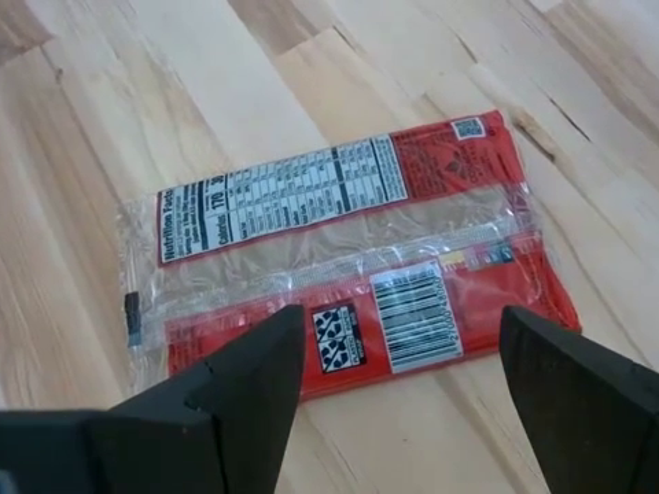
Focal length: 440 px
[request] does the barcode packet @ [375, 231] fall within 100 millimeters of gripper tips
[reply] Yep.
